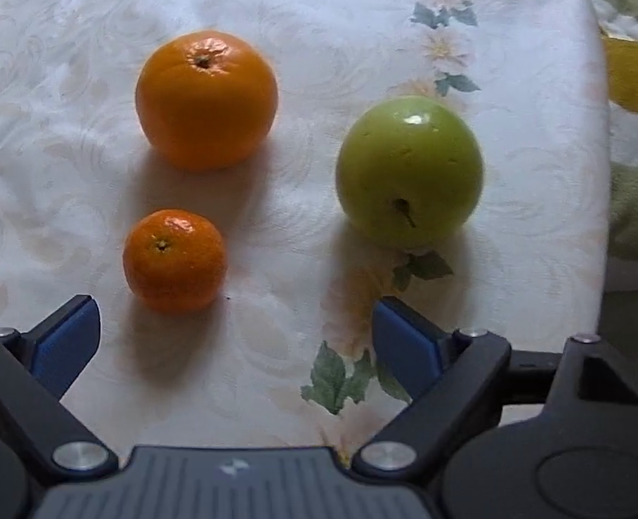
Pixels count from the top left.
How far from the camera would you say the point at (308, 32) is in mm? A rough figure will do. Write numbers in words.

Two hundred forty-seven millimetres.

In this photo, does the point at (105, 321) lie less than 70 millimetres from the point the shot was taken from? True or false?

False.

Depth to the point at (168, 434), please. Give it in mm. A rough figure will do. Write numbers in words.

One hundred sixty-eight millimetres.

